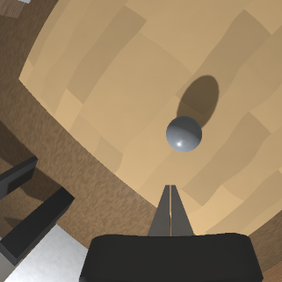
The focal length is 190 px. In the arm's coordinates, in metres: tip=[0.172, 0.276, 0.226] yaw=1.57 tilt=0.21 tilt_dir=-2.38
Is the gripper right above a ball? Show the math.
Ball: pixel (184, 133)
Where the gripper would land: (183, 139)
Gap right in the image ≈ 0.002 m
Gap up in the image ≈ 0.007 m
Image right, in the arm's axes = (cos(yaw), sin(yaw)) = (cos(1.57), sin(1.57)) = (0.001, 1.000)
Image up, in the arm's axes = (-sin(yaw), cos(yaw)) = (-1.000, 0.001)
Move = gap right × image right + gap up × image up = 0.002 × (0.001, 1.000) + 0.007 × (-1.000, 0.001) = (-0.007, 0.002) m
Target = tip + move = (0.172, 0.276) + (-0.007, 0.002) = (0.165, 0.278) m
Length of the move = √((-0.007)² + 0.002²) = 0.007 m
Lined up (within 0.02 m)? 0.007 < 0.02, so yes
